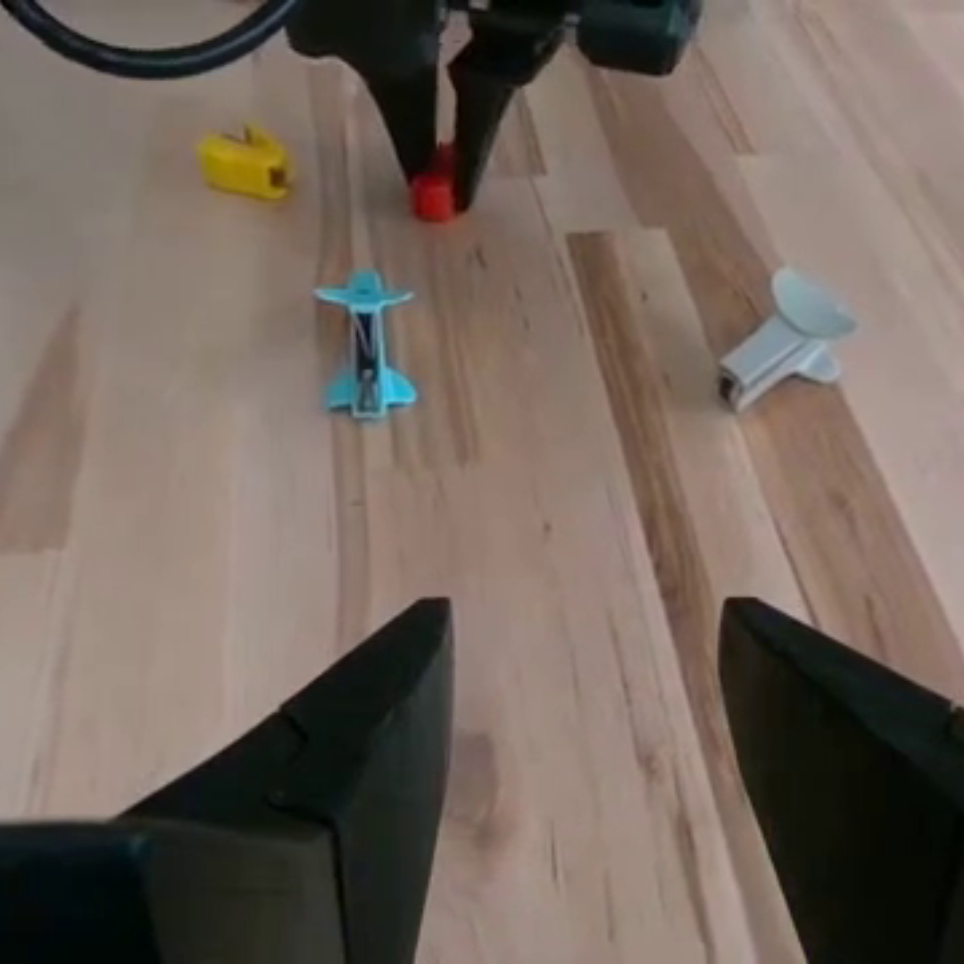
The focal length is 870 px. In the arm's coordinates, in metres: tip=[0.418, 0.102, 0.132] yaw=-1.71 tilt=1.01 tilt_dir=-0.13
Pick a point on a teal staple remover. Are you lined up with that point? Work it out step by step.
Teal staple remover: pixel (360, 349)
Spot straight below the gripper: (568, 886)
Offset right in the image ≈ -0.070 m
Offset up in the image ≈ 0.173 m
Image right, in the arm's axes = (cos(yaw), sin(yaw)) = (cos(-1.71), sin(-1.71)) = (-0.139, -0.990)
Image up, in the arm's axes = (-sin(yaw), cos(yaw)) = (0.990, -0.139)
Move = offset right * image right + offset up * image up = -0.070 * (-0.139, -0.990) + 0.173 * (0.990, -0.139) = (0.181, 0.045) m
Goal = tip + move = (0.418, 0.102) + (0.181, 0.045) = (0.599, 0.147) m
Length of the move = sqrt(0.181^2 + 0.045^2) = 0.187 m
Lined up (within 0.02 m)? 0.187 >= 0.02, so no
